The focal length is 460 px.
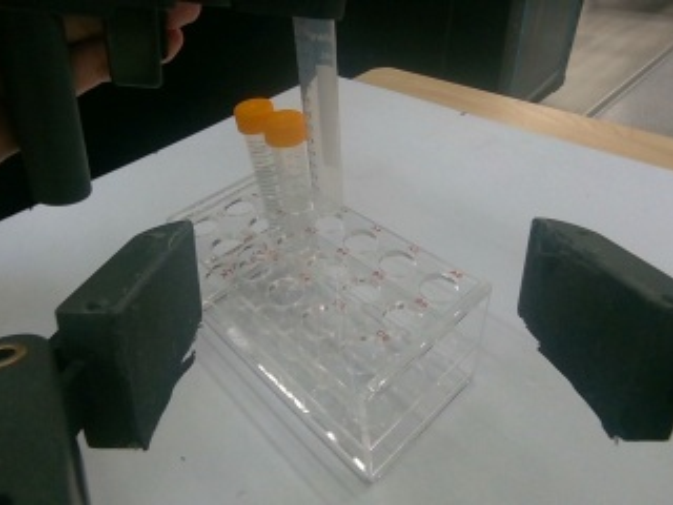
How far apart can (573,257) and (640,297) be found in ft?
0.052

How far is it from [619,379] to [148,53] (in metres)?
0.200

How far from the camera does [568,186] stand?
36.9 centimetres

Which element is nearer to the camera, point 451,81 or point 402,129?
point 402,129

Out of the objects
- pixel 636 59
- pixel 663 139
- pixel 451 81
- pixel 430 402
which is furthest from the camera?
pixel 636 59

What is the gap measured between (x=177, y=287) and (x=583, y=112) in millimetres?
2226

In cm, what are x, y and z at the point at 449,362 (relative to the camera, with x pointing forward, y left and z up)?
(23.9, -5.9, -5.7)

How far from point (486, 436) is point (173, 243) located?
19.3cm

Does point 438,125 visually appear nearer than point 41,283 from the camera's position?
No

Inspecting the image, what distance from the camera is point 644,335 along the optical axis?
0.074m

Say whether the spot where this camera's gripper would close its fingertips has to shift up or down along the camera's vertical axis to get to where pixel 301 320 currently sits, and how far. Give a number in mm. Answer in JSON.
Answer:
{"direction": "down", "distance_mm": 23}

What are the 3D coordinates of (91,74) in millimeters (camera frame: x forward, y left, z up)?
(201, 109, 79)

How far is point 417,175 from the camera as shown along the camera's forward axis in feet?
1.295

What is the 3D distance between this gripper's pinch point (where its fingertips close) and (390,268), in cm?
10.3

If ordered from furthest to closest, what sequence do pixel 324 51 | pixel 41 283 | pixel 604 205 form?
pixel 604 205, pixel 41 283, pixel 324 51

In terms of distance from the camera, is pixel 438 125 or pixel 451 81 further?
pixel 451 81

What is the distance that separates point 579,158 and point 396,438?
1.002 ft

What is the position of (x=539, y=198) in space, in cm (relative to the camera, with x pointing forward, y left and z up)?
(35.9, -15.8, 4.2)

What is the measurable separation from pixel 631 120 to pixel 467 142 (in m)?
1.843

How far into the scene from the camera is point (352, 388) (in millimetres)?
167

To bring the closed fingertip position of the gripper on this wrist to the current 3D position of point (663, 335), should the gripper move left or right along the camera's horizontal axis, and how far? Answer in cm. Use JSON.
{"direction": "right", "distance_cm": 4.5}

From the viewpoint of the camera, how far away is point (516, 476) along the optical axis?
0.206 m

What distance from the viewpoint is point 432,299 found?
0.644 ft

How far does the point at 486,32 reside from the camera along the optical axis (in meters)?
1.368

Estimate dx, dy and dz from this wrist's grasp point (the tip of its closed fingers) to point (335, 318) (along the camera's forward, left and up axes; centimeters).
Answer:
(8.1, 0.7, -2.1)

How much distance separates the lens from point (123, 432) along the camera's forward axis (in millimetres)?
72

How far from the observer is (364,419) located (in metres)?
0.169
